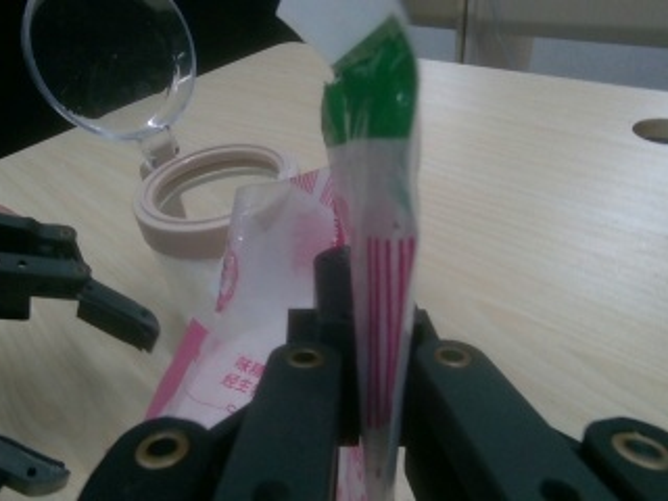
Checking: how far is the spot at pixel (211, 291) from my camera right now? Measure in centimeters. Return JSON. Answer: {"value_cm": 20.2}
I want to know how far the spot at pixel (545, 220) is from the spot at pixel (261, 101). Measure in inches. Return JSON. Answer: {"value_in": 13.8}
